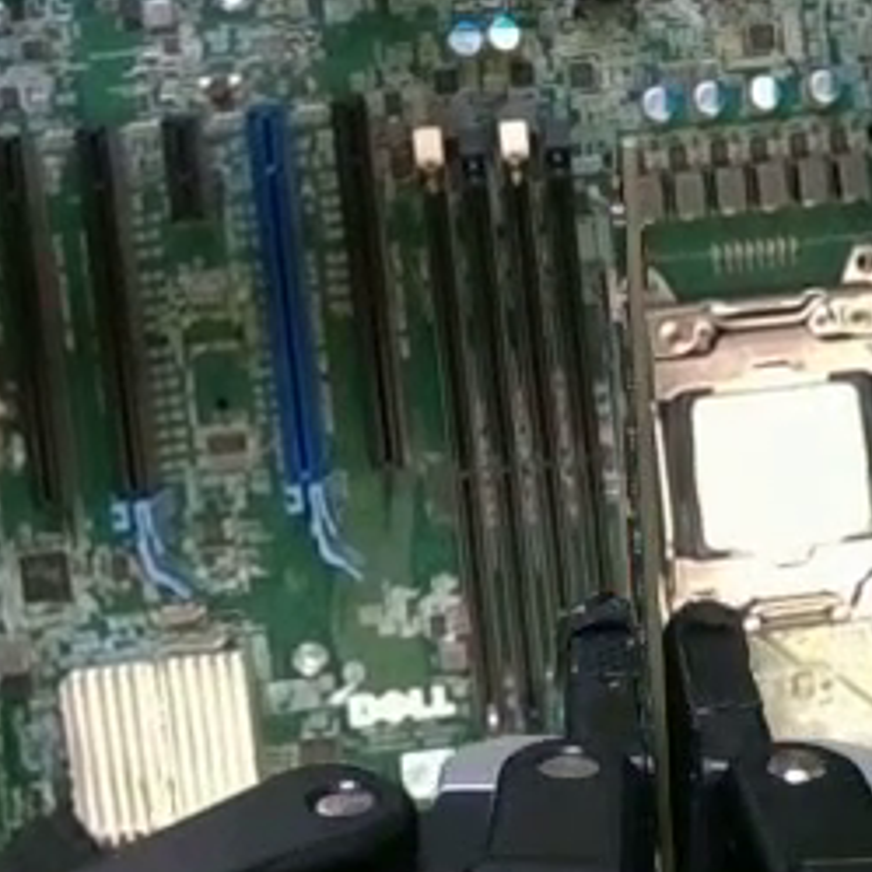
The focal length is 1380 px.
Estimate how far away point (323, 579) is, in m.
0.34
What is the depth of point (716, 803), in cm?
11.6
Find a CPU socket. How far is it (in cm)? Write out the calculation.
Location: (779, 393)
Opposite edges: (778, 294), (801, 619)
Size in the image = √((801 - 778)² + (619 - 294)²) = 326 px
Physical size ≈ 8.1 cm
Depth = focal length × physical size / size in the image = 1380 × 8.1 / 326 = 34.3 cm
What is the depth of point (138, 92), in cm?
33.7
